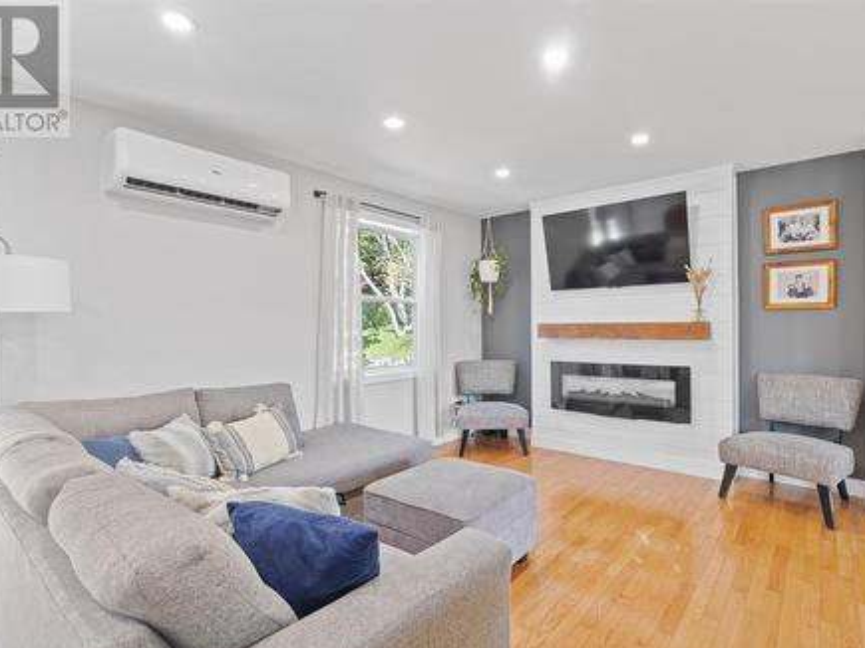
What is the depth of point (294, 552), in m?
1.04
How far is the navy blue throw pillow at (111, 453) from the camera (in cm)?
213.3
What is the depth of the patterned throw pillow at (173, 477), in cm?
143.0
